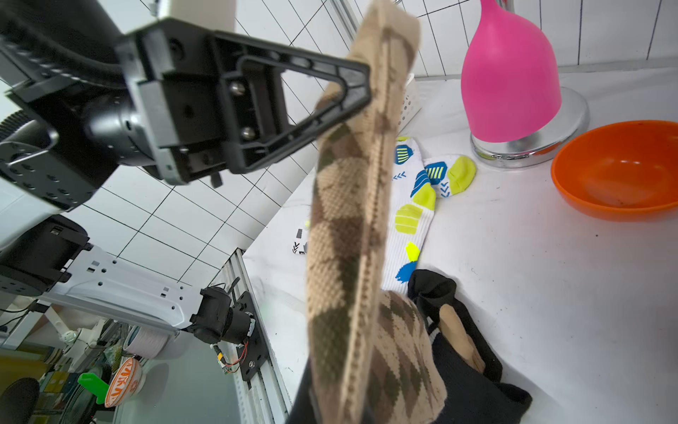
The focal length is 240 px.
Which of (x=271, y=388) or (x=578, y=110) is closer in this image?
(x=578, y=110)

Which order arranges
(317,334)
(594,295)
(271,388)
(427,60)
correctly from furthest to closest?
1. (427,60)
2. (271,388)
3. (594,295)
4. (317,334)

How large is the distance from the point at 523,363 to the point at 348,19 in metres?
0.835

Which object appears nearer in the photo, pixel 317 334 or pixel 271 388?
pixel 317 334

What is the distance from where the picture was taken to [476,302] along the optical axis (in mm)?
313

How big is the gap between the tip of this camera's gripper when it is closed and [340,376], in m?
0.045

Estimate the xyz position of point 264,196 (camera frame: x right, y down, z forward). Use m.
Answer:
(-0.216, -0.049, 0.795)

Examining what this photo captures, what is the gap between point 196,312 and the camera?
0.433m

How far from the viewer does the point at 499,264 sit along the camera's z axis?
319 mm

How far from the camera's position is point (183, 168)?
0.125 m

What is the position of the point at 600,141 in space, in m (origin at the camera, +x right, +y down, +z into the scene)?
(0.319, -0.077, 0.277)

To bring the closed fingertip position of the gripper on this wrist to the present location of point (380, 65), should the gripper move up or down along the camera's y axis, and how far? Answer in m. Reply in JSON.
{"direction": "up", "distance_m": 0.114}

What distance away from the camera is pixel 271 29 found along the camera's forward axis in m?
0.640

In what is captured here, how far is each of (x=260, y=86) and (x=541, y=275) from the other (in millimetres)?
361

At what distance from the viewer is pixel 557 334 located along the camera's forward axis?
0.253 metres

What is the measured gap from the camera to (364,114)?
11.6cm

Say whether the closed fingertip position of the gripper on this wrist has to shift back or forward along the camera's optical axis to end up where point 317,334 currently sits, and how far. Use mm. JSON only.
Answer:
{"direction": "back", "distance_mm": 31}

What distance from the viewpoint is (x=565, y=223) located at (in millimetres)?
298

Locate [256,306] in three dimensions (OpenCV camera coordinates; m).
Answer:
(-0.180, 0.217, 0.586)

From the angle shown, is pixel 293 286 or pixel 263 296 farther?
pixel 263 296

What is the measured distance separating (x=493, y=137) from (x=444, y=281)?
0.607ft

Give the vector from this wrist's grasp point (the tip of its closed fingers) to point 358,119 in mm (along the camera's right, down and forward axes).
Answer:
(14, -94, 23)

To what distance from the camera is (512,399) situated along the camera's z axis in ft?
0.761

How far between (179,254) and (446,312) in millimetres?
742

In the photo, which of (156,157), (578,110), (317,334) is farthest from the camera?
(578,110)

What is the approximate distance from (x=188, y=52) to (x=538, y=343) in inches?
15.21
